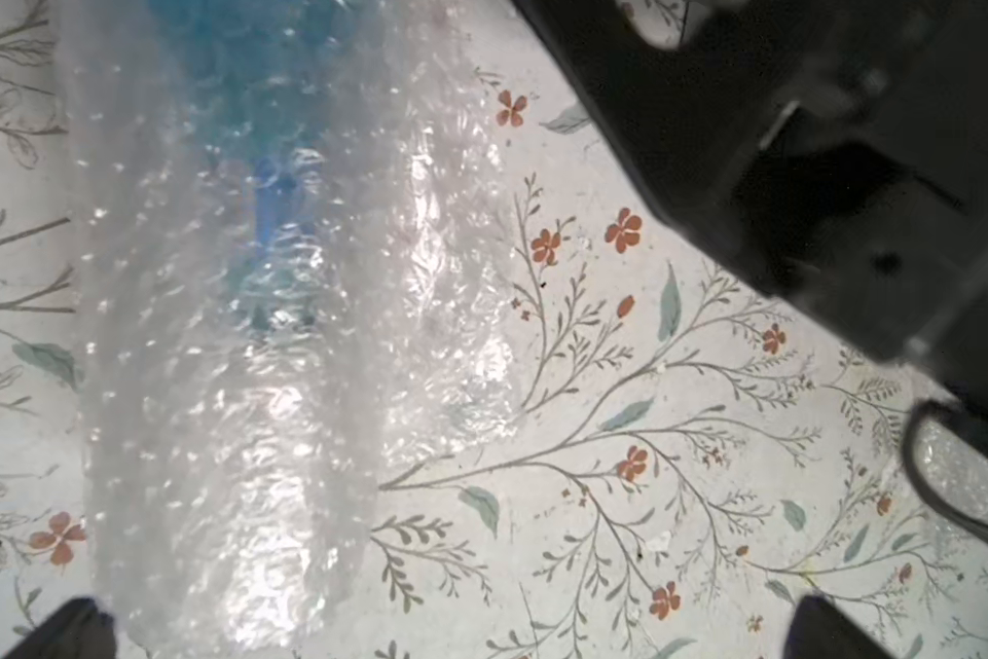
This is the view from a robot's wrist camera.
Query: Does the bubble wrap at pixel (294, 294) lie on the left-hand or right-hand side of the gripper?
Result: Left.
Query: How much reach is still needed along the approach axis to get level with the bubble wrap at pixel (294, 294)? Say it as you would aloud.
Result: Seven centimetres.
